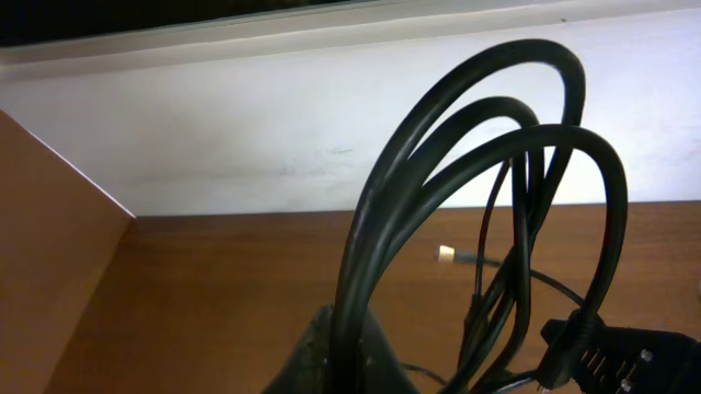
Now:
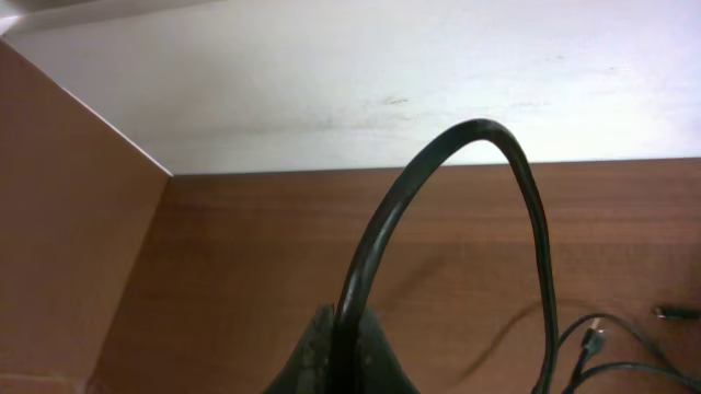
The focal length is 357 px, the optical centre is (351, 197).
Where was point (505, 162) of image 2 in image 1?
[446, 206]
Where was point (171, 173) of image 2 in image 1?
[134, 215]
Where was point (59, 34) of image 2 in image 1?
[34, 86]
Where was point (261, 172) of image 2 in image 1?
[222, 214]
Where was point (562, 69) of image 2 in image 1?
[480, 127]
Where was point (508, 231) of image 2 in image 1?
[448, 269]
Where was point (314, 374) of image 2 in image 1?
on the gripper
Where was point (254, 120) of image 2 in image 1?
[216, 166]
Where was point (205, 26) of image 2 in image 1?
[171, 84]
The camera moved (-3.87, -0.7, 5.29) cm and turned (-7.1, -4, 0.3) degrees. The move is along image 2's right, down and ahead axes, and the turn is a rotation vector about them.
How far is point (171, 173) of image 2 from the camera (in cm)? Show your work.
In image 1: (134, 215)
Lens distortion: small
Corrected for the turn = (134, 215) rotated by (7.1, 4, -0.3) degrees = (167, 172)
Shift in x = 167 - 171 = -4 px, too small to triangulate
Estimated depth: about 80.2 cm
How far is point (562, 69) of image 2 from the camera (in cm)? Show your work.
In image 1: (480, 127)
Lens distortion: small
Corrected for the turn = (480, 127) rotated by (7.1, 4, -0.3) degrees = (513, 76)
Shift in x = 513 - 562 = -49 px
Pixels from centre = 513 - 351 = 162 px
Depth = (focal length * move right - pixels from centre * move ahead) / shift = (357 * (-3.87) - 162 * 5.29) / (-49) = (-1381.59 - 856.98) / (-49) = -2238.57 / (-49) = 45.7 cm
